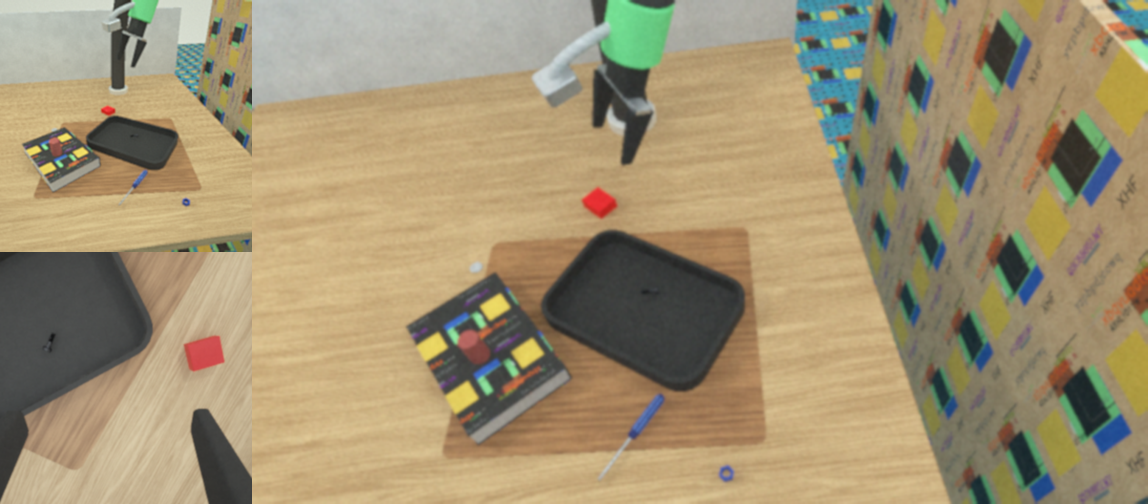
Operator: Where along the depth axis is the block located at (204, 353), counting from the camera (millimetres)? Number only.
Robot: 308
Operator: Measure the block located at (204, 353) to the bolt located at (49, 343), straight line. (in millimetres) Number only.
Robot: 199
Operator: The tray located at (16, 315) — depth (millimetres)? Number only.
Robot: 304
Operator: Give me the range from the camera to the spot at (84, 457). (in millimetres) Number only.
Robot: 350
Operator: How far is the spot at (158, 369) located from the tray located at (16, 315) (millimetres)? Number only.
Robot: 195
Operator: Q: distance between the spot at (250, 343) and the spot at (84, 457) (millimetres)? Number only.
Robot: 289
